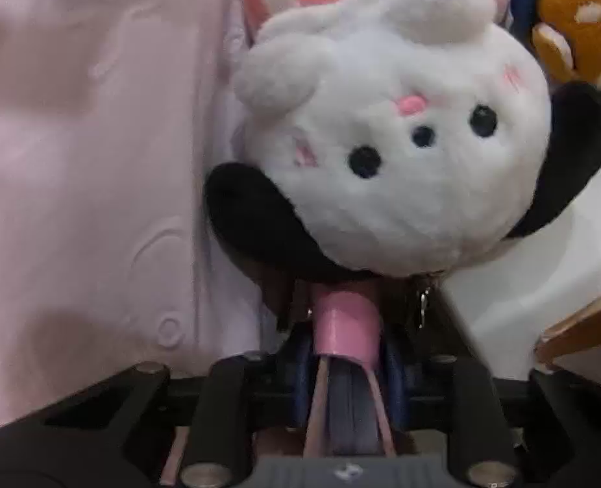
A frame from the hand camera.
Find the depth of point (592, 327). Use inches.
3.5in.
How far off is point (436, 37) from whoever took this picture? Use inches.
3.8in.
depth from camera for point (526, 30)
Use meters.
0.158m.
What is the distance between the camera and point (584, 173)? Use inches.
4.3in.
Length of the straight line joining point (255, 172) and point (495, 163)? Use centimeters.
5.5cm.
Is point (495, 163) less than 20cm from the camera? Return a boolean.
True
